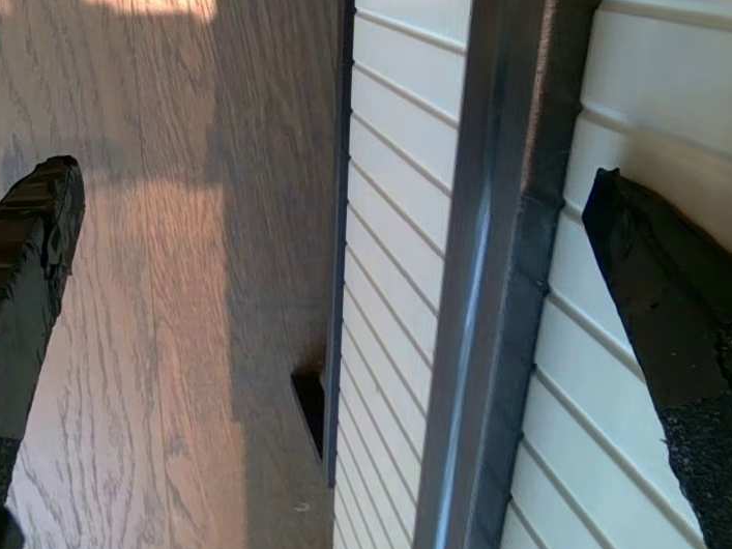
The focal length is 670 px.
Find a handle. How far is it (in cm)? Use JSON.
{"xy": [511, 162], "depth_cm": 14.2}
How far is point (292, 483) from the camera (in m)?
0.53
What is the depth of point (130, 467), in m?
0.49
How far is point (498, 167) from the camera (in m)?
0.15
